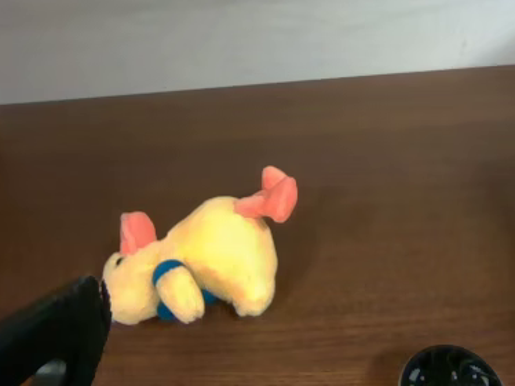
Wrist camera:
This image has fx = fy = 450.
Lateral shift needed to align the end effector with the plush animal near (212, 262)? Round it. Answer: 7 cm left
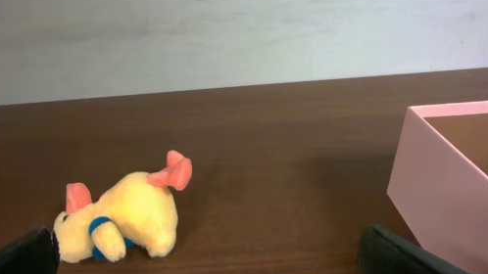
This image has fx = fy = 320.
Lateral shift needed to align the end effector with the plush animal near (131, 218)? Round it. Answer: 7 cm left
